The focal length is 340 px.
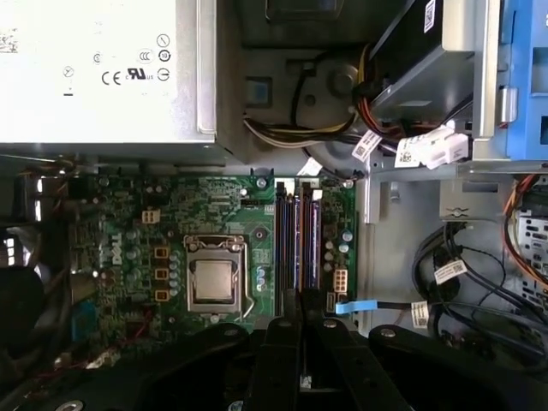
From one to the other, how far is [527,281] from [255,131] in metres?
0.263

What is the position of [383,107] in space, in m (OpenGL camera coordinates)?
(0.075, 0.070, -0.232)

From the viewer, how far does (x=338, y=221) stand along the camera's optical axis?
11.24 inches

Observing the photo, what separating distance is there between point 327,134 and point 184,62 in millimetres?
162

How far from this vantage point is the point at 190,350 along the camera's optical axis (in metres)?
0.099

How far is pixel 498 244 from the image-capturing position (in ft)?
0.979

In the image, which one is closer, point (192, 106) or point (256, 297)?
point (192, 106)

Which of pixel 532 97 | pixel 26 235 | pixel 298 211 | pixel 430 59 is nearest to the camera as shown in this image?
pixel 532 97

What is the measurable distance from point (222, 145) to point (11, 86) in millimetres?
89

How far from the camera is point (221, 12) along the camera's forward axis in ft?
0.484

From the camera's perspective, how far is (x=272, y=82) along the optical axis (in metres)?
0.287

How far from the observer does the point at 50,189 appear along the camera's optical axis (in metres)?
0.243

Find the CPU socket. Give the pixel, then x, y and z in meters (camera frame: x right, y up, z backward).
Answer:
(212, 284), at (-0.052, -0.064, -0.284)

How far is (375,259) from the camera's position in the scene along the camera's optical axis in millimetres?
304

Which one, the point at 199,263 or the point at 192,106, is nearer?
the point at 192,106

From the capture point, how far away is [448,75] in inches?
6.48

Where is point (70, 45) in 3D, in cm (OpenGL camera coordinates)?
(-8.3, 6.7, -13.7)

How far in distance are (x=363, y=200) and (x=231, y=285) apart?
13.4cm

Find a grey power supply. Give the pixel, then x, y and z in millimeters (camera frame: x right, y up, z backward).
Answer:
[103,68], at (-70, 58, -138)
